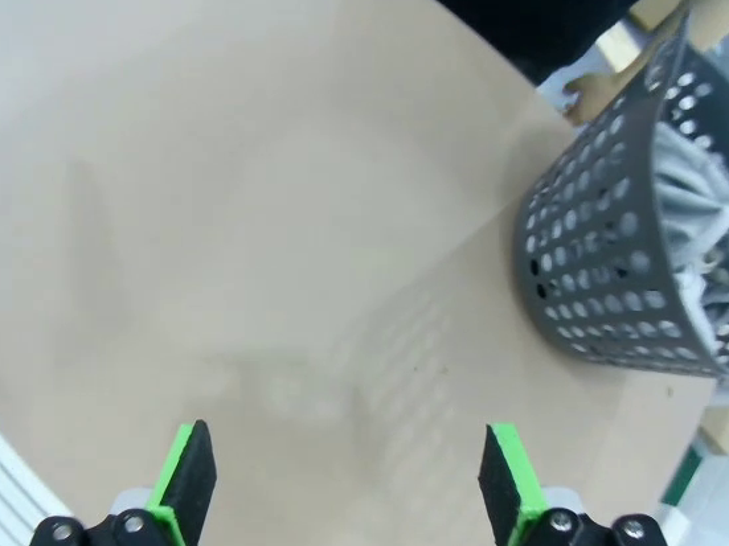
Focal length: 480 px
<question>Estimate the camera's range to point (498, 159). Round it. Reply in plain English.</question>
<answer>Point (498, 159) sits about 44 cm away.</answer>
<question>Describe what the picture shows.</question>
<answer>A two-fingered gripper with black and green tips is held over a mostly bare beige surface, with a dark grey basket of cloth near the right edge.</answer>
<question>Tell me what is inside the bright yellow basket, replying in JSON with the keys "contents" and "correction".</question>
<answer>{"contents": "grey fabric", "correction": "the basket is dark grey, not bright yellow"}</answer>
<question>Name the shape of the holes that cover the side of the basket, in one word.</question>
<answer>Round</answer>
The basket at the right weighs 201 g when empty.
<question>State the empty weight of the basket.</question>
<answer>201 g</answer>
